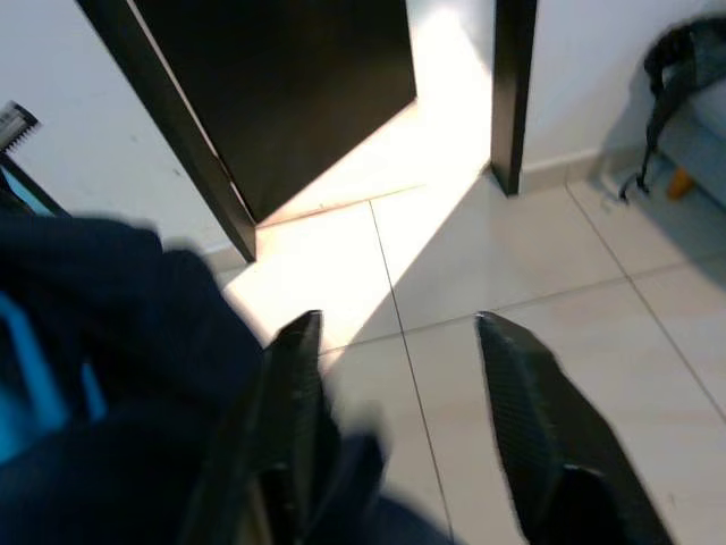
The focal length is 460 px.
depth of point (x=558, y=433)
(a) 2.8 in
(b) 5.4 in
Answer: (a)
Depth-wise, which is further back, point (x=396, y=260) or point (x=540, y=478)?
(a) point (x=540, y=478)
(b) point (x=396, y=260)
Answer: (b)
From where this photo was taken, how far away is point (x=499, y=23)?
(a) 42.1 in
(b) 16.0 in
(c) 26.0 in
Answer: (a)
Tell me the distance from the viewpoint to point (x=500, y=89).
(a) 32.0 in
(b) 45.2 in
Answer: (b)
